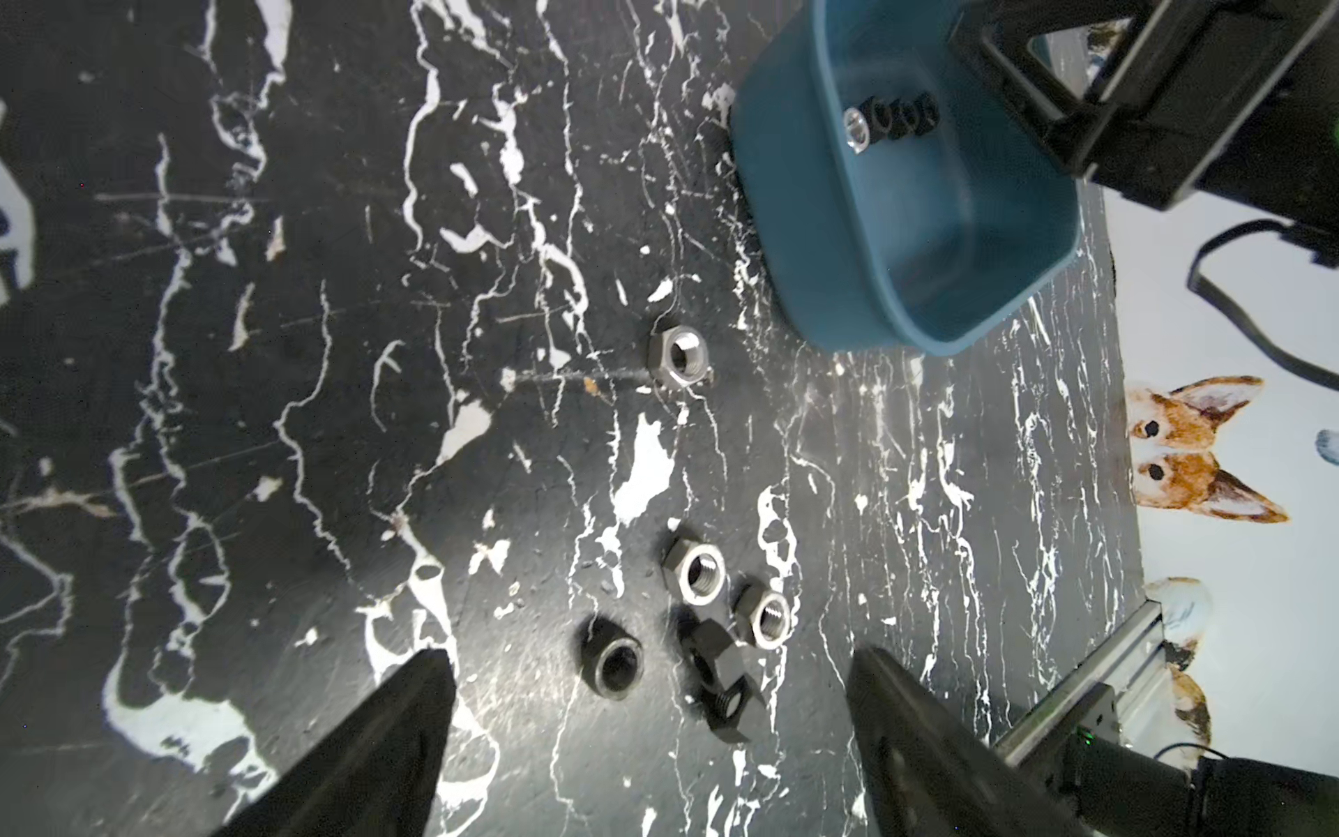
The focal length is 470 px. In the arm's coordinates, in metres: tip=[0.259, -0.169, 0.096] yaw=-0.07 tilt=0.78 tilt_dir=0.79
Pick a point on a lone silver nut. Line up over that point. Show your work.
Lone silver nut: at (679, 356)
Spot straight below the gripper: (524, 579)
Error right in the picture ≈ 0.066 m
Error up in the picture ≈ 0.083 m
Picture right, in the arm's axes = (cos(yaw), sin(yaw)) = (cos(-0.07), sin(-0.07)) = (0.998, -0.070)
Picture up, in the arm's axes = (-sin(yaw), cos(yaw)) = (0.070, 0.998)
Move = error right × picture right + error up × picture up = 0.066 × (0.998, -0.070) + 0.083 × (0.070, 0.998) = (0.072, 0.078) m
New position = tip + move = (0.259, -0.169) + (0.072, 0.078) = (0.331, -0.091) m
Distance to move = √(0.072² + 0.078²) = 0.106 m
Lined up already (within 0.02 m)? 0.106 ≥ 0.02, so no
